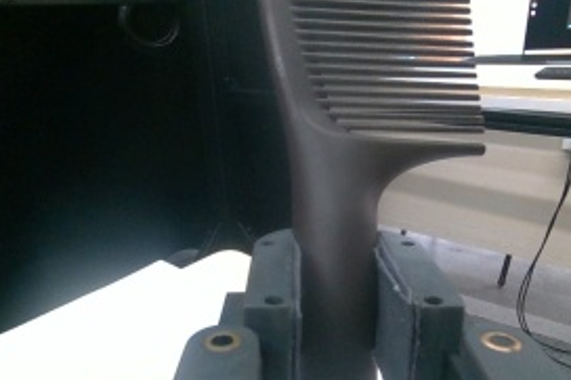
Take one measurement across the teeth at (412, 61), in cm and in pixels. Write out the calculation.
Real size ≈ 3.0 cm
Endpoints: (307, 61), (469, 61)
Apparent size = 469 − 307 = 162 px
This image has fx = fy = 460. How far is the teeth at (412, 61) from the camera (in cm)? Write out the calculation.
Distance from the camera = focal length × real size ÷ apparent size = 460 × 3.0 ÷ 162 = 8.5 cm
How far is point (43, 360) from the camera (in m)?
0.404
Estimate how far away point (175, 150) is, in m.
1.486
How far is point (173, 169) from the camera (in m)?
1.492
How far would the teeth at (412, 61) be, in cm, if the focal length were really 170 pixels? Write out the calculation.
Distance from the camera = focal length × real size ÷ apparent size = 170 × 3.0 ÷ 162 = 3.1 cm
